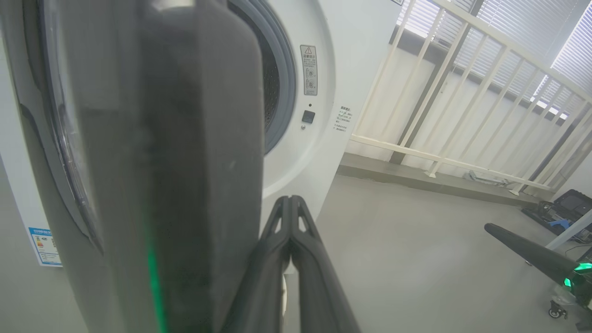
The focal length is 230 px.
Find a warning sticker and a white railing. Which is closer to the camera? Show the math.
Warning sticker: pixel (307, 50), depth ~ 37.8 cm
White railing: pixel (512, 126), depth ~ 157.1 cm
Depths: 37.8 < 157.1
Closer to the camera: warning sticker
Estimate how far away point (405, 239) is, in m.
1.03
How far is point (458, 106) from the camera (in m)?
1.45
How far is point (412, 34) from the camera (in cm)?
118.3
